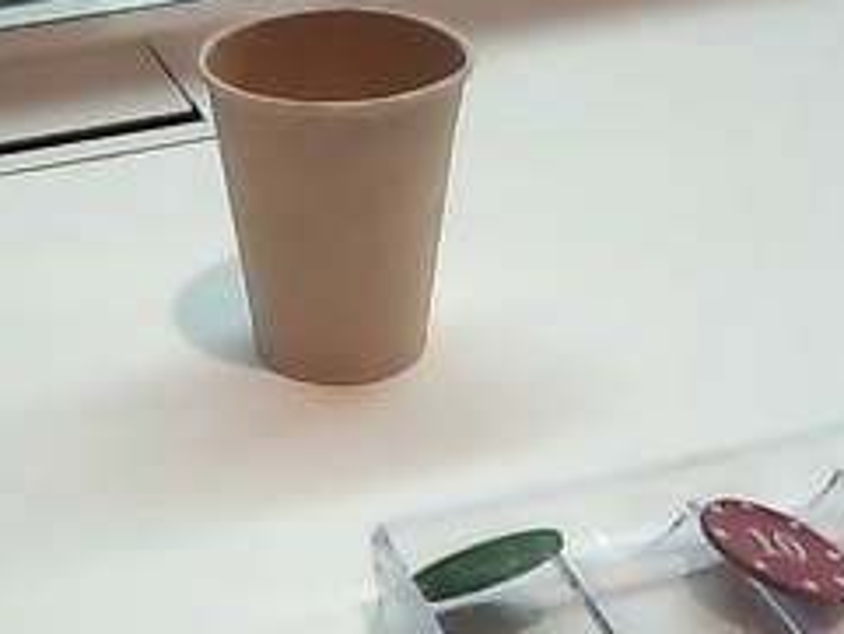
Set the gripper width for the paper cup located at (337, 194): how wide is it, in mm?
I'd say 60 mm.
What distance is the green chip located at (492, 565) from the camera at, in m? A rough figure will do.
Somewhere near 0.36 m.
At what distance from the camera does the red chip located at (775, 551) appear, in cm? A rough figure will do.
Somewhere near 37 cm.
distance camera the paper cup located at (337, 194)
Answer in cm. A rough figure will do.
I'd estimate 42 cm.
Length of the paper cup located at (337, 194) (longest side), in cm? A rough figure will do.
Probably 11 cm.
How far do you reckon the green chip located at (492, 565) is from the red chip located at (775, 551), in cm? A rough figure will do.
Close to 7 cm.
